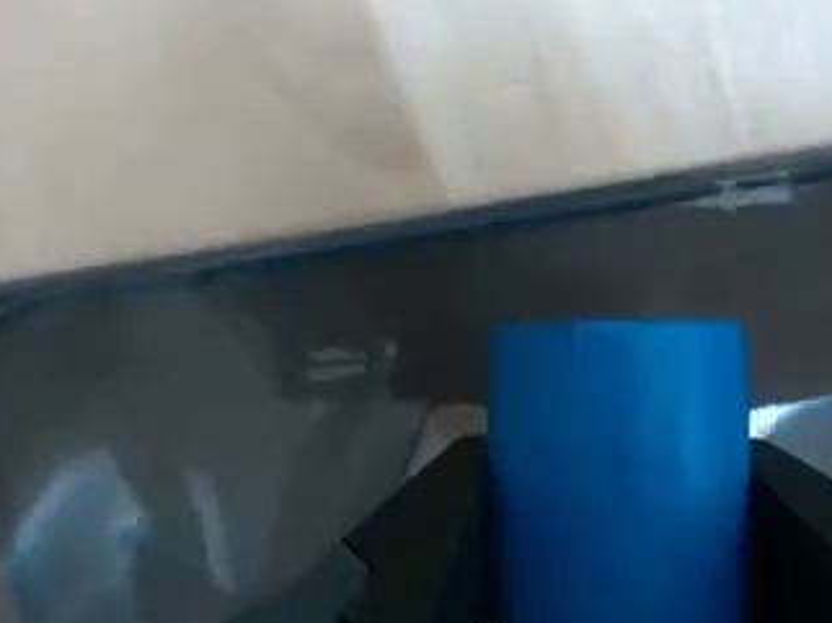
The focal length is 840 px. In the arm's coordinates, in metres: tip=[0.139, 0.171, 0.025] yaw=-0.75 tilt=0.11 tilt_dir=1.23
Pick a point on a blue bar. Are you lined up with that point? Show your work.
Blue bar: pixel (618, 394)
Going straight down, the gripper lands at: (613, 468)
Error right in the image ≈ -0.001 m
Error up in the image ≈ 0.016 m
Image right, in the arm's axes = (cos(yaw), sin(yaw)) = (cos(-0.75), sin(-0.75)) = (0.732, -0.682)
Image up, in the arm's axes = (-sin(yaw), cos(yaw)) = (0.682, 0.732)
Move = error right · image right + error up · image up = -0.001 · (0.732, -0.682) + 0.016 · (0.682, 0.732) = (0.010, 0.012) m
New position = tip + move = (0.139, 0.171) + (0.010, 0.012) = (0.149, 0.183) m
Length of the move = √(0.010² + 0.012²) = 0.016 m
Lined up (within 0.02 m)? 0.016 < 0.02, so yes
